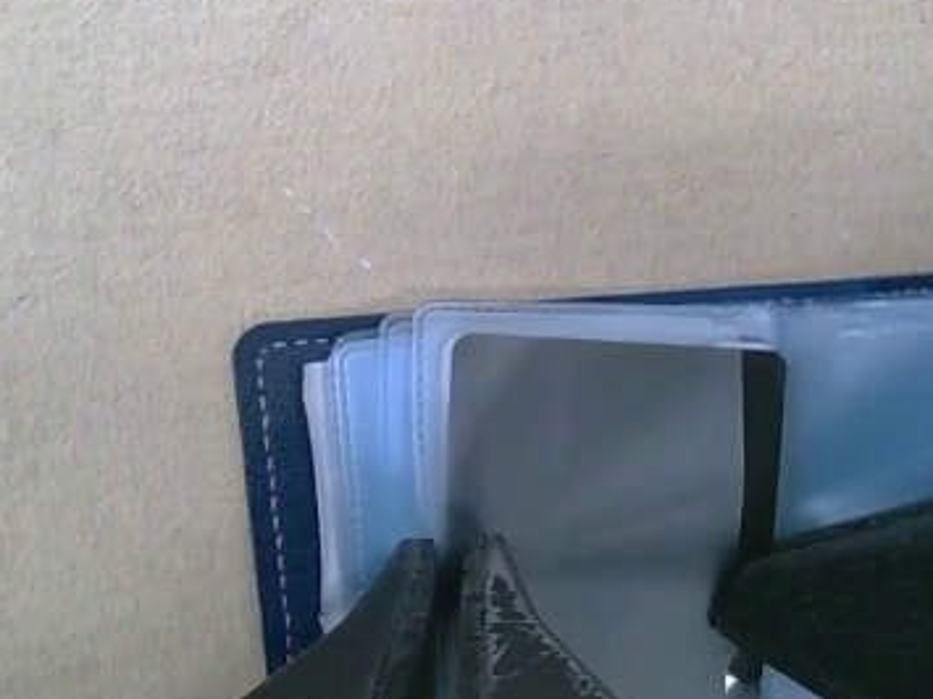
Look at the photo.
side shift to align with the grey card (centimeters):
2.5 to the right
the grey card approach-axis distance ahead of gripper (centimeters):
1.8
